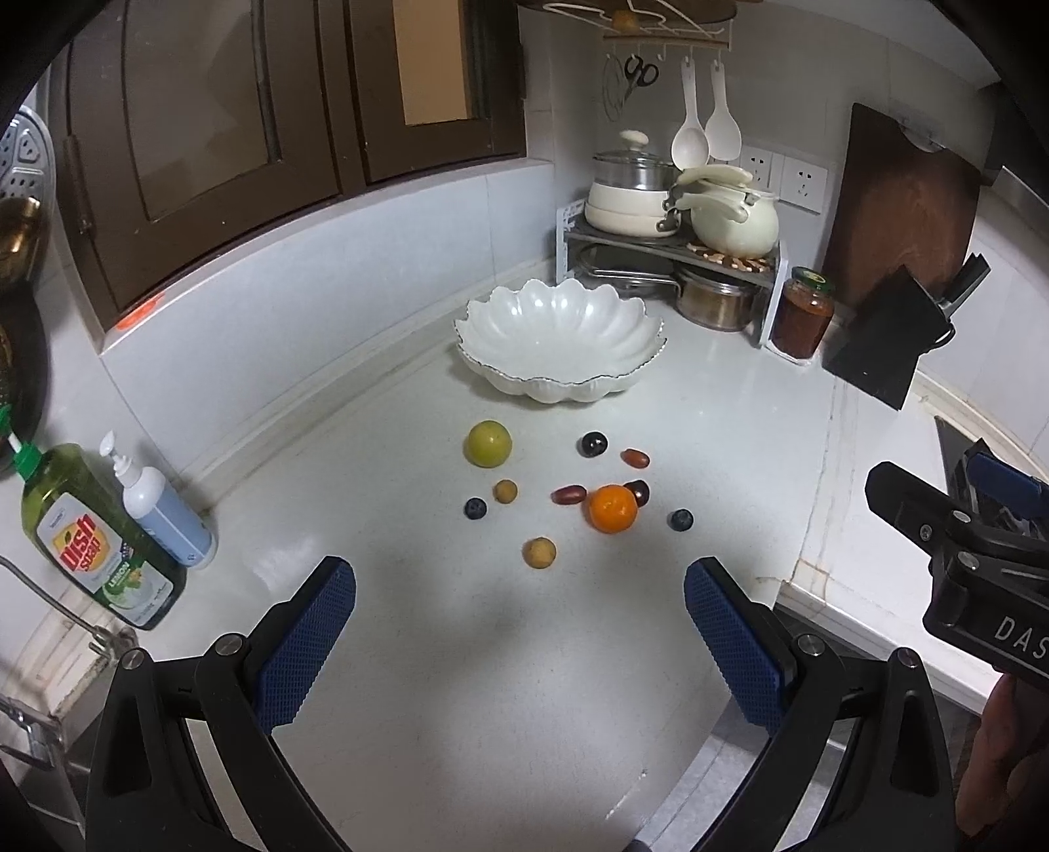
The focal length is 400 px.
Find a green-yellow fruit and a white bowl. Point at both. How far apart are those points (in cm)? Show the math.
Green-yellow fruit: pixel (490, 445), depth ≈ 41.1 cm
White bowl: pixel (566, 341), depth ≈ 59.1 cm
Gap in the image plane ≈ 18.5 cm
Depth gap = 59.1 - 41.1 = 18.0 cm
Straight-line distance = √(gap in the image plane² + depth gap²) = √(18.5² + 18.0²) = 25.8 cm
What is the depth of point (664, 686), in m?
0.262
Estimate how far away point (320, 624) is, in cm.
8.3
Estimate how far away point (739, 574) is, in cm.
32.3
